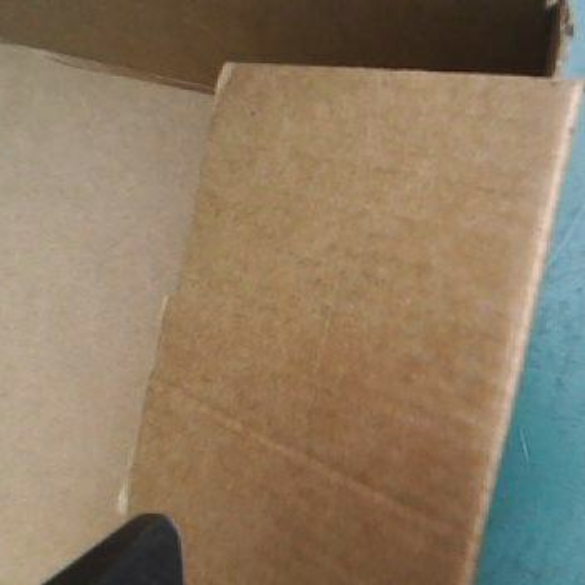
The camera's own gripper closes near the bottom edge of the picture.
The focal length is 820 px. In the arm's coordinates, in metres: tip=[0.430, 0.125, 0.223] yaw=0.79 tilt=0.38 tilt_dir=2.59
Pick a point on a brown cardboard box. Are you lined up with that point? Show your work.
Brown cardboard box: pixel (333, 358)
Spot straight below the gripper: (427, 549)
Gap right in the image ≈ -0.021 m
Gap up in the image ≈ 0.033 m
Image right, in the arm's axes = (cos(yaw), sin(yaw)) = (cos(0.79), sin(0.79)) = (0.704, 0.710)
Image up, in the arm's axes = (-sin(yaw), cos(yaw)) = (-0.710, 0.704)
Move = gap right · image right + gap up · image up = -0.021 · (0.704, 0.710) + 0.033 · (-0.710, 0.704) = (-0.038, 0.008) m
Goal = tip + move = (0.430, 0.125) + (-0.038, 0.008) = (0.392, 0.133) m
Distance to move = √((-0.038)² + 0.008²) = 0.039 m
Lined up (within 0.02 m)? 0.039 ≥ 0.02, so no
